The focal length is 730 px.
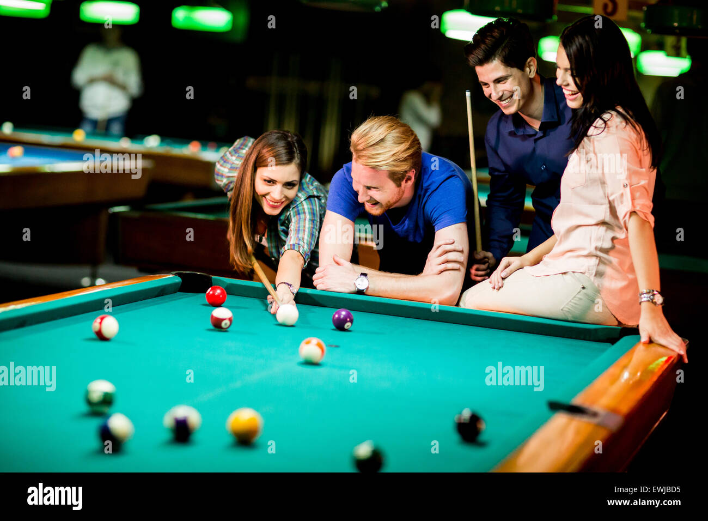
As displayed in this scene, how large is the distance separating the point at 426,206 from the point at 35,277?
3979mm

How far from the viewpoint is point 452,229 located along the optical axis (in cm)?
268

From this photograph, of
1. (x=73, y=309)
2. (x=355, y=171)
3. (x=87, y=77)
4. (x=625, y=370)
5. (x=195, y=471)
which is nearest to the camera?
(x=195, y=471)

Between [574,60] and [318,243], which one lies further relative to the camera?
[318,243]

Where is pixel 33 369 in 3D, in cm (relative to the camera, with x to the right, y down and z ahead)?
(-72, 25, 165)

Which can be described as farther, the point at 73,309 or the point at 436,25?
the point at 436,25

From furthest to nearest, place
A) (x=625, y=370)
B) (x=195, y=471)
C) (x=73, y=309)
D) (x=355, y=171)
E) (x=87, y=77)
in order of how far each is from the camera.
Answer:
1. (x=87, y=77)
2. (x=355, y=171)
3. (x=73, y=309)
4. (x=625, y=370)
5. (x=195, y=471)

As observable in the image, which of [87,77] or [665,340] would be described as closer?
[665,340]

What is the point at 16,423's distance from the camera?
1.36 meters

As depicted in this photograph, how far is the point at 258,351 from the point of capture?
1.91 m

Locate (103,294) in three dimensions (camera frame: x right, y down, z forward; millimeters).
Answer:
(-794, 106, 2307)

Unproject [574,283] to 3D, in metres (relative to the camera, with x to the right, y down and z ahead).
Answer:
(0.70, 0.07, 2.30)

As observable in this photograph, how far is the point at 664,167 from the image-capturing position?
5379mm

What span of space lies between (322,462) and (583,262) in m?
1.39

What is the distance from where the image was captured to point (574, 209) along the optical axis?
232 cm

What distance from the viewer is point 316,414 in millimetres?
1446

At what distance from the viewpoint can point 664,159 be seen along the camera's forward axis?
5.33m

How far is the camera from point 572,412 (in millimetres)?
1386

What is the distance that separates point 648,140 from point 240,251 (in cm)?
157

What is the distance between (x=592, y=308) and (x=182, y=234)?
9.02 ft

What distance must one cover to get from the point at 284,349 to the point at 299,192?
1159 millimetres

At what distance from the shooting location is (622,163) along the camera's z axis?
2.13 metres

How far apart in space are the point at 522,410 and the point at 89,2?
581cm
